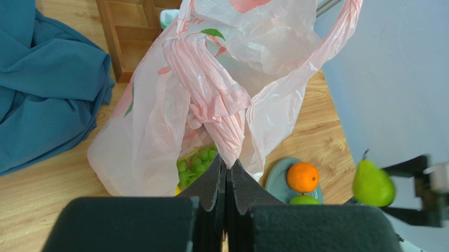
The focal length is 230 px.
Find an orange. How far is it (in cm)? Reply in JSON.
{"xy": [303, 175], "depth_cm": 53.9}
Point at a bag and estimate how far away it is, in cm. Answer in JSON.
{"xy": [229, 105], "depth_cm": 10.8}
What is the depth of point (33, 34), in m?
0.317
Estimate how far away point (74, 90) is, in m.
0.302
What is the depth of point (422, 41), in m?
0.670
